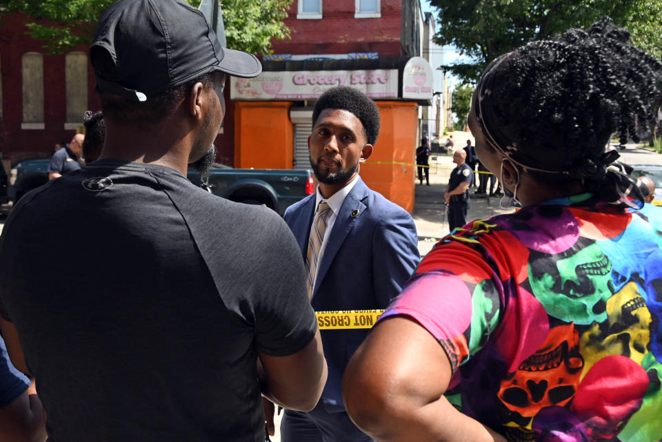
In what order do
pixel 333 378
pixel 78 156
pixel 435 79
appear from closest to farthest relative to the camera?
pixel 333 378 → pixel 78 156 → pixel 435 79

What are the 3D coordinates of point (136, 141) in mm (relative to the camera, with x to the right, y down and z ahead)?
(-486, -198, 1518)

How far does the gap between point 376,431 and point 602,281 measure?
0.64m

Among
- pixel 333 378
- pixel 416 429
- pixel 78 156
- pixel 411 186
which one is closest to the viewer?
pixel 416 429

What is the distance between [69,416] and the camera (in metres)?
1.49

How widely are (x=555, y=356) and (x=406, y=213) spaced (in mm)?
1661

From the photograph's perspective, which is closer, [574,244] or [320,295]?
[574,244]

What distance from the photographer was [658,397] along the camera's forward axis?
56.7 inches

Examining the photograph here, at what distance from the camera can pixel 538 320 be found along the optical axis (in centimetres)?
136

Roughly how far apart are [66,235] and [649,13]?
18.9m

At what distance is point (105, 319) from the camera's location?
1.41 metres

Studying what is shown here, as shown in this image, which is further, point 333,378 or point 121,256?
point 333,378

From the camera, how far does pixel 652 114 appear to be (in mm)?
1519

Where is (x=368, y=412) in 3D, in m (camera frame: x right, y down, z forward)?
(0.07, 0.38, 1.20)

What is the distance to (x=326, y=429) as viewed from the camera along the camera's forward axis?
2805 millimetres

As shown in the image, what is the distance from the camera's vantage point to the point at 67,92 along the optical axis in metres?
20.4

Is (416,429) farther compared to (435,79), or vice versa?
(435,79)

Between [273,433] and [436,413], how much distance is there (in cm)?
201

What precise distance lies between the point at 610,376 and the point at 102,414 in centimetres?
121

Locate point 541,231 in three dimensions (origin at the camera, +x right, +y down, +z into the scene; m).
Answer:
(0.50, 0.03, 1.43)

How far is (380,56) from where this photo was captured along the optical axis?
18406 mm

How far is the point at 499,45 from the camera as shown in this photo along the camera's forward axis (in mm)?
18453

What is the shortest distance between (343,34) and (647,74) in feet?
59.7
